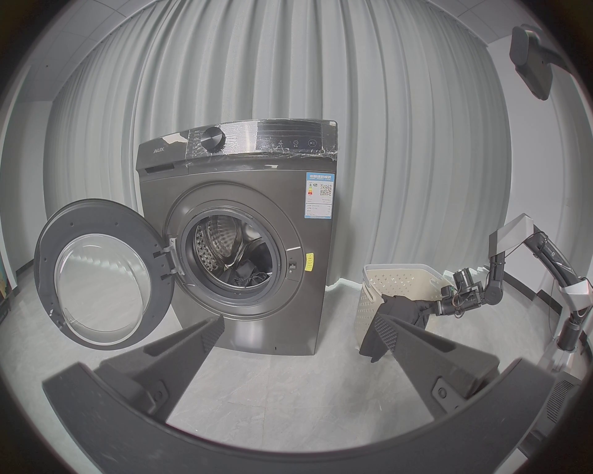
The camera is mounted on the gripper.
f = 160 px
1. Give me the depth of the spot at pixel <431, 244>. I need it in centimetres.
~100.7 centimetres
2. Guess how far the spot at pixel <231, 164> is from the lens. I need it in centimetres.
~35.1 centimetres
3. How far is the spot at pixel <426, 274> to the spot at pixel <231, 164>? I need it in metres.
~0.932 metres
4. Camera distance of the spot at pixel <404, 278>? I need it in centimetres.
~69.5 centimetres
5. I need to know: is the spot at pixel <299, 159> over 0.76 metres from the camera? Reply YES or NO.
NO
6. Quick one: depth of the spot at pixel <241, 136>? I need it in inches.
~13.0 inches
